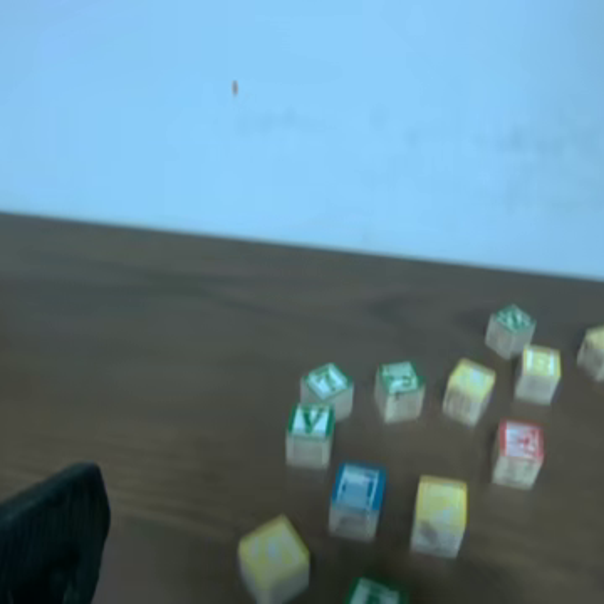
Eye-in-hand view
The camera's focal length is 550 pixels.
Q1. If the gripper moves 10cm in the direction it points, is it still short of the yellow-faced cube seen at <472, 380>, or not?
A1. yep

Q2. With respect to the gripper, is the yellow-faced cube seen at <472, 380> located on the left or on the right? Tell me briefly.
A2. Looks like right.

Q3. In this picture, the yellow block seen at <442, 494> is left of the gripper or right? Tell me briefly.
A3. Going by the photo, right.

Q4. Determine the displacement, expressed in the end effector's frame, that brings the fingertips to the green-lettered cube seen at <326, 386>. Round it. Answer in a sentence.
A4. The gripper should go 3cm to the left, 16cm down and 27cm forward.

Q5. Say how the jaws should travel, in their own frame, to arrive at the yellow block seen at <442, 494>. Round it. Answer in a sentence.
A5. The fingertips will meet the yellow block seen at <442, 494> after a gripper-frame move of 5cm to the right, 18cm down and 18cm forward.

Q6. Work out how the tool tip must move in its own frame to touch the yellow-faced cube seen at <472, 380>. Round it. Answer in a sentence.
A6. Using the gripper's own axes, the move from the fingertips to the yellow-faced cube seen at <472, 380> is 8cm to the right, 17cm down and 28cm forward.

